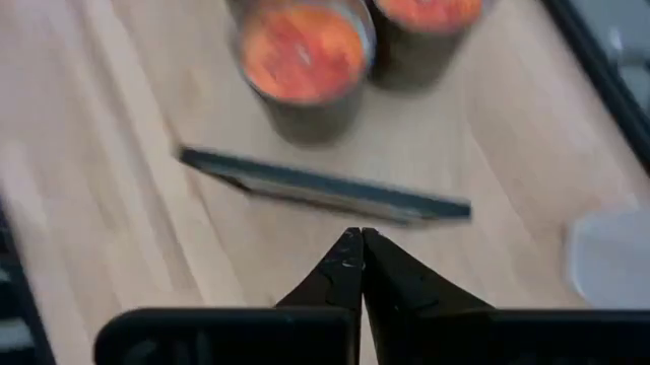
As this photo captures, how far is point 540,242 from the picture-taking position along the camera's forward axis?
0.38 m

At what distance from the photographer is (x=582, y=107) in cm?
39.0

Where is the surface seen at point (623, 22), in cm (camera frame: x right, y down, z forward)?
(35.4, -19.6, 39.2)

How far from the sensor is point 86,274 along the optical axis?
393mm

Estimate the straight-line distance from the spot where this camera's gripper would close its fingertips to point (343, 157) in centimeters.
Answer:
29.3

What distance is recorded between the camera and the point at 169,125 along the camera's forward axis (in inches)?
16.14

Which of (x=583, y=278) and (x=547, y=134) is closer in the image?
(x=583, y=278)

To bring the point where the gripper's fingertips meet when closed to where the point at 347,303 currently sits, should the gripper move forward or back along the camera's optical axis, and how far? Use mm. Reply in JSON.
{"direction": "back", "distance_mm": 49}

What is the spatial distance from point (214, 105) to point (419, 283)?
399 mm

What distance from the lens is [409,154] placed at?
394mm

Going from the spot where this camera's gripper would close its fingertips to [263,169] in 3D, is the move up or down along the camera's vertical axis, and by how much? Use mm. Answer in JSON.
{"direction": "up", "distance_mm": 29}

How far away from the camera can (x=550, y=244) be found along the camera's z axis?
37.6 cm

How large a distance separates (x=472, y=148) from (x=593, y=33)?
0.20 metres

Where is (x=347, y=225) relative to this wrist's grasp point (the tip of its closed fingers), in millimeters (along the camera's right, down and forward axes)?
(14, 28, 280)

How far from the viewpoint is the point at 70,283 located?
39.3 centimetres

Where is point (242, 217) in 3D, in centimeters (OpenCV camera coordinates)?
(-10.2, 3.8, 39.5)

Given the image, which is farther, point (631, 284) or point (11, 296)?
point (11, 296)

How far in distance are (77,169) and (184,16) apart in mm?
237

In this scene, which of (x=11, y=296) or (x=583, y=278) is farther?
(x=11, y=296)

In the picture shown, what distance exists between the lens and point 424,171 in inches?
15.39

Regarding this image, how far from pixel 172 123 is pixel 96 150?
10.0cm

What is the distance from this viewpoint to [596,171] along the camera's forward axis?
0.38 meters

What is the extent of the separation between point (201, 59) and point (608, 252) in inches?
20.63

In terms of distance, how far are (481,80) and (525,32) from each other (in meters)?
0.08

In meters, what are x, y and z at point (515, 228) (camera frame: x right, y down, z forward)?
(0.218, 0.049, 0.379)
